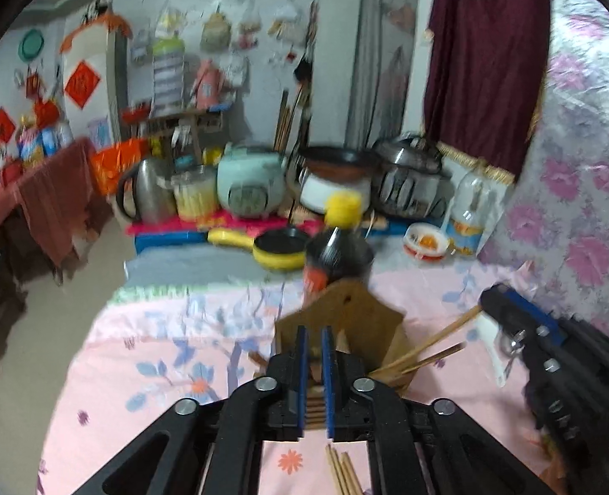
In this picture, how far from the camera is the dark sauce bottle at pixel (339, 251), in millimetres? Around 249 mm.
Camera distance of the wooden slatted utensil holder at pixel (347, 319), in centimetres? Around 26.0 cm.
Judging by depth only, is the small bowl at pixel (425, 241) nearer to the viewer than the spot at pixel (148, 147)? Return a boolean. True
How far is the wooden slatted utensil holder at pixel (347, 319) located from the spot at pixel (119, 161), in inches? Around 71.5 in.
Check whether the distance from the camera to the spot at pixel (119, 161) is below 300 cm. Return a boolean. True
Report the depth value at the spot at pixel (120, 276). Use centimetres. Around 122.3 cm.
